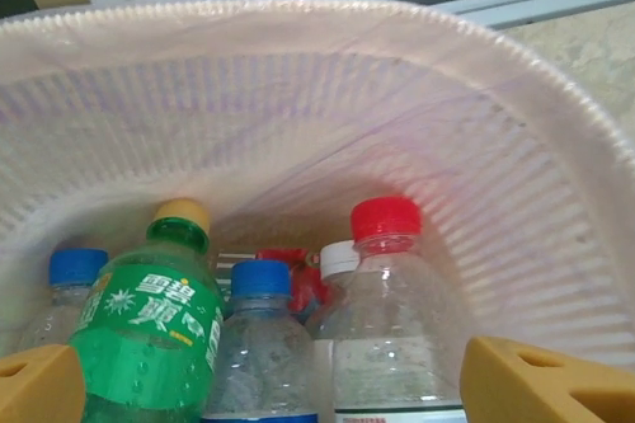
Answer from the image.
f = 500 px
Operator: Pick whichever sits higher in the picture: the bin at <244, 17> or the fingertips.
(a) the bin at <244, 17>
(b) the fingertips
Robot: (a)
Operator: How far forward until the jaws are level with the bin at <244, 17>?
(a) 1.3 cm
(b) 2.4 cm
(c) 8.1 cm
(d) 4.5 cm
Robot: (c)
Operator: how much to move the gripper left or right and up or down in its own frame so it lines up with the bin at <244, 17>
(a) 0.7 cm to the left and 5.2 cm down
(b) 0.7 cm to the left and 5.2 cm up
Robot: (b)
